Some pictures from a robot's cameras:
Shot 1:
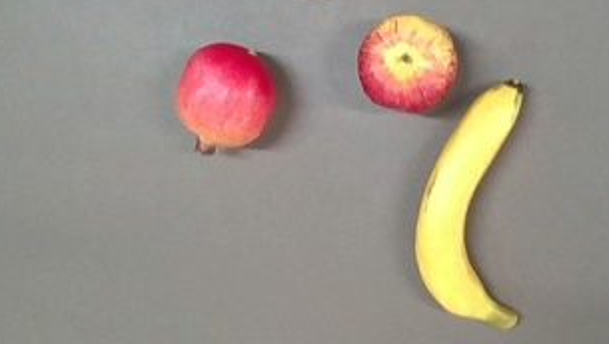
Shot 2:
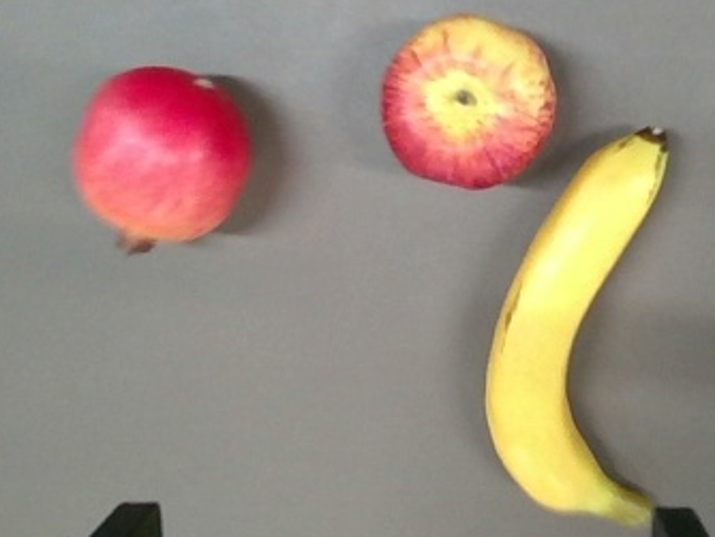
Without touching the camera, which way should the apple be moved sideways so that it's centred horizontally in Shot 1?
left
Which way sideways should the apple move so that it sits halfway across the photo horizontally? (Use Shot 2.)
left
